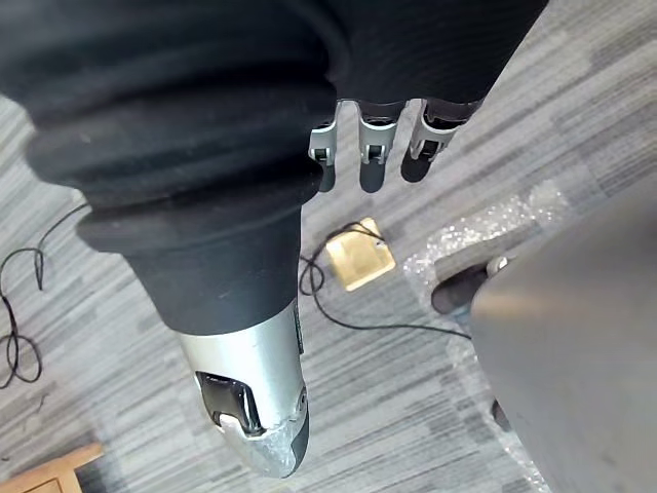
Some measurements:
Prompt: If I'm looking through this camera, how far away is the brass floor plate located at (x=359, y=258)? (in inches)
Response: about 24.6 inches

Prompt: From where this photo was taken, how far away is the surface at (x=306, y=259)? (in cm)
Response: about 67.3 centimeters

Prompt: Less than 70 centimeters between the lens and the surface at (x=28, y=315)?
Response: no

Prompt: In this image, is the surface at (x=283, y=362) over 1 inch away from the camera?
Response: yes

